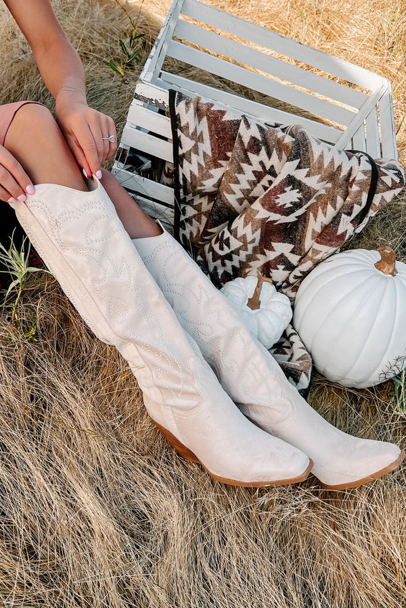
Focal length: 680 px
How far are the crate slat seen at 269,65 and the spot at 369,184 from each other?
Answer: Looks like 42.6 cm.
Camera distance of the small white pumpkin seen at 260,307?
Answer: I'd say 93.7 cm.
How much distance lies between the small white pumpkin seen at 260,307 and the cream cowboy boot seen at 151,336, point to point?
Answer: Estimated: 21.1 cm.
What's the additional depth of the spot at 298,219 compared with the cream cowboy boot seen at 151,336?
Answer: 14.2 cm farther.
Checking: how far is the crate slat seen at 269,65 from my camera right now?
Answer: Close to 120.4 cm.
